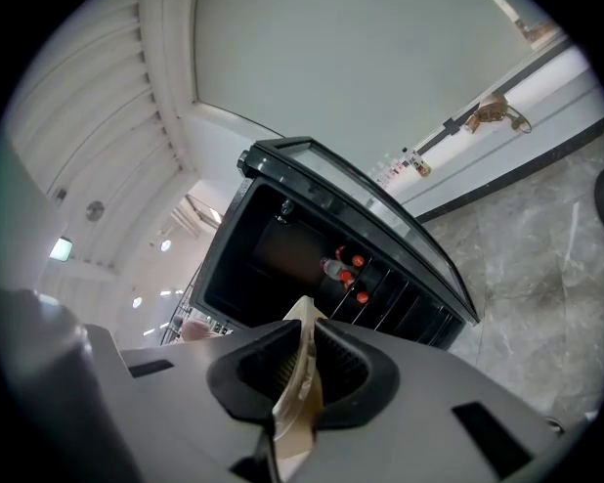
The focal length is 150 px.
distance to the point at <186, 172> minus distance to the point at <426, 327>	163 cm
the point at <266, 120> z distance from camera	123 cm
distant one of the point at <260, 123>, the point at <426, 213>	the point at <260, 123>
more remote of the point at <302, 152> and the point at <393, 178>	the point at <393, 178>
distance between the point at <186, 172> and the point at <260, 123>	190 cm
direct distance the point at <393, 178>–the point at <302, 152>	115 cm
